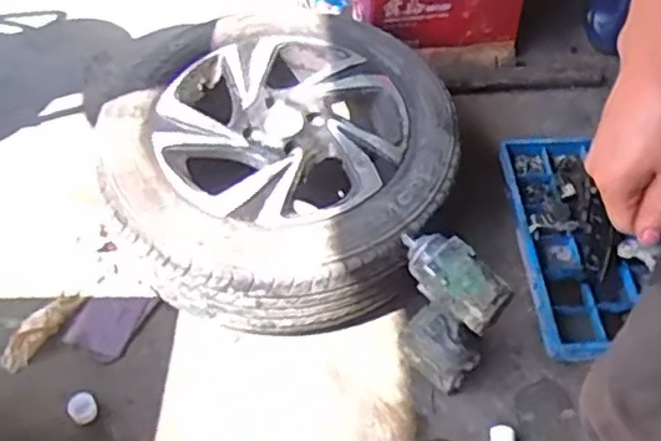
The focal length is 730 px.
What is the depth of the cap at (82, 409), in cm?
111.1
